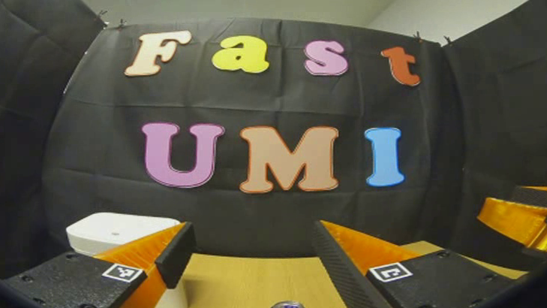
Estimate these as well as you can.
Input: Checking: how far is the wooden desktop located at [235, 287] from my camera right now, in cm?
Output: 58.6 cm
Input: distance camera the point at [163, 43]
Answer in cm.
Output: 85.4 cm
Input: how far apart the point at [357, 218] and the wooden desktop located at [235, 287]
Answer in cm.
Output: 51.0 cm
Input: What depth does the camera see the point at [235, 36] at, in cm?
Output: 88.9 cm
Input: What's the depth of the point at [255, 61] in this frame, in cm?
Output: 86.4 cm
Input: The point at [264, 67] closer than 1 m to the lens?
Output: yes
